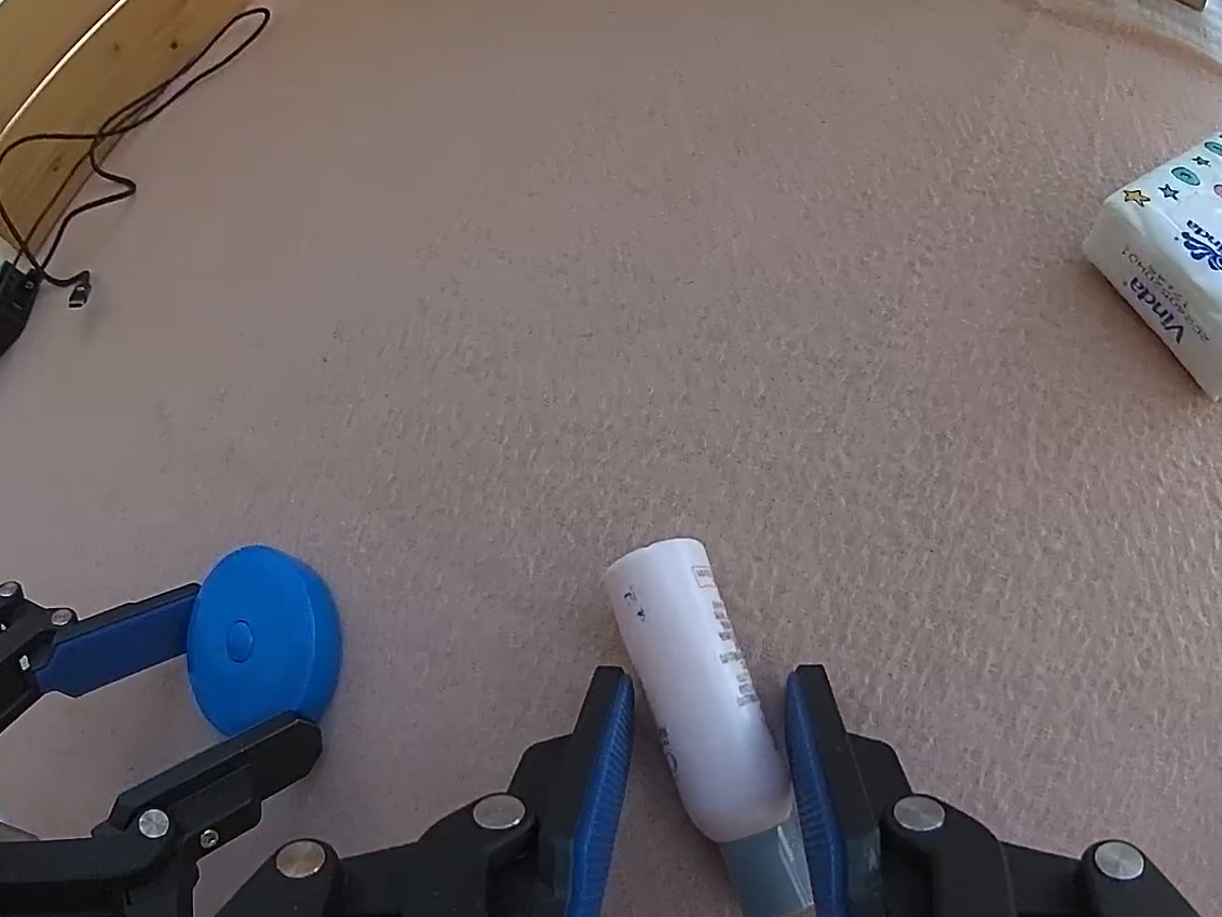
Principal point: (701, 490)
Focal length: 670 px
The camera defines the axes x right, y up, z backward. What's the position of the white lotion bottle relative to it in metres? (0.005, -0.049, -0.110)
